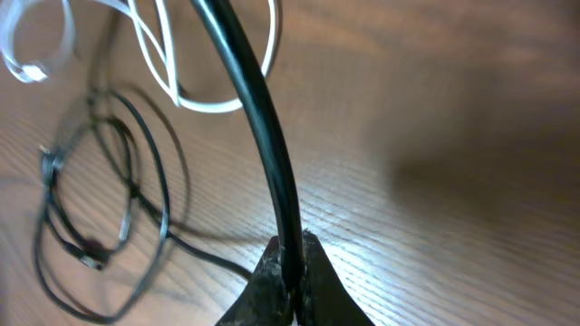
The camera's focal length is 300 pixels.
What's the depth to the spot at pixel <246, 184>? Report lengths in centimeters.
about 18.1 centimeters
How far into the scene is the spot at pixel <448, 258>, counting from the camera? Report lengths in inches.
about 5.3 inches
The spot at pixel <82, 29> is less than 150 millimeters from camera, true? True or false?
false
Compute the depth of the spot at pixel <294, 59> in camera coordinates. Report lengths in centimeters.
about 17.2 centimeters
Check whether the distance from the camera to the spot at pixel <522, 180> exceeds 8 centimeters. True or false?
true
